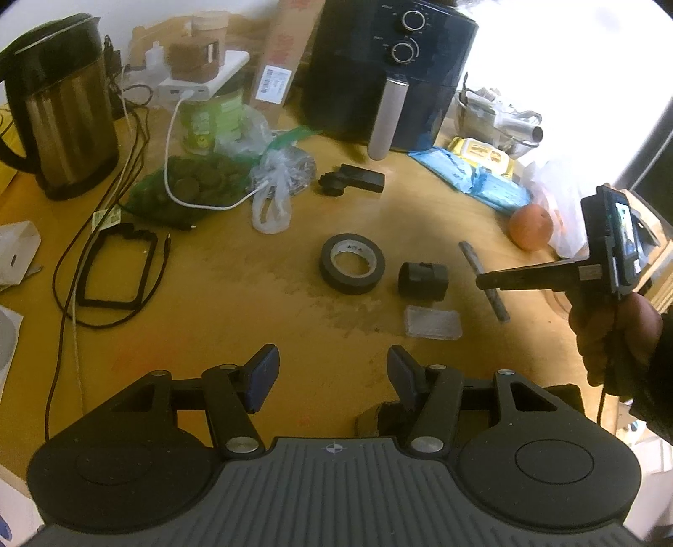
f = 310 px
[request] Relative to the black tape roll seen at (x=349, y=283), which way is the orange ball in the photo: right or left?
[reply] Right
[request] Is the black tape roll wider than 0.13 m in width?
[reply] No
